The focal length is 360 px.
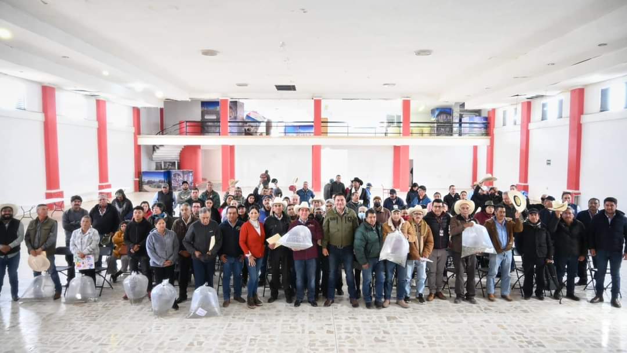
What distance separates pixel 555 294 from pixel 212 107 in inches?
896

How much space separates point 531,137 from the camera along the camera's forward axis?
16531mm

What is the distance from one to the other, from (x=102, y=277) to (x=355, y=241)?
4609 mm

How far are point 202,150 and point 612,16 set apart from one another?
1023 inches

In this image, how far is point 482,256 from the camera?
6375 millimetres

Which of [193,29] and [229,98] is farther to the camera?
[229,98]

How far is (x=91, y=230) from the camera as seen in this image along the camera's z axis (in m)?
5.45

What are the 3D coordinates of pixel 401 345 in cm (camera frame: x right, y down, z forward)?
(104, 199, 425)

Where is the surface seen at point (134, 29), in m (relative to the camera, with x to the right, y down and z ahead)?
(-4.00, -3.28, 8.05)

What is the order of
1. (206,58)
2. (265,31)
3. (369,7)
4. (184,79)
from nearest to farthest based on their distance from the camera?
(369,7) → (265,31) → (206,58) → (184,79)

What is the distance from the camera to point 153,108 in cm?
2345

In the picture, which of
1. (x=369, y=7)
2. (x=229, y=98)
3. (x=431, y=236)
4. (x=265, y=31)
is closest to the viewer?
(x=431, y=236)

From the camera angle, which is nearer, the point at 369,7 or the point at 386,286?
the point at 386,286

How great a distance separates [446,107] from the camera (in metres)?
24.4

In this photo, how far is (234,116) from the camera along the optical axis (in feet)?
76.8

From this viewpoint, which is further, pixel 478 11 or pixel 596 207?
pixel 478 11

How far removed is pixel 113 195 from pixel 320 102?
1133 centimetres

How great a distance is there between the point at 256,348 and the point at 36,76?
40.0ft

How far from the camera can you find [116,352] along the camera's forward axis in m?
4.11

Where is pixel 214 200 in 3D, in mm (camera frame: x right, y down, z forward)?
(-2183, 531, 7949)

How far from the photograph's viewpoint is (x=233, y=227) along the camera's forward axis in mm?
5273

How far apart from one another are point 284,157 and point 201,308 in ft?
59.6

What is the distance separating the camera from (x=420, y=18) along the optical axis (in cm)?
734
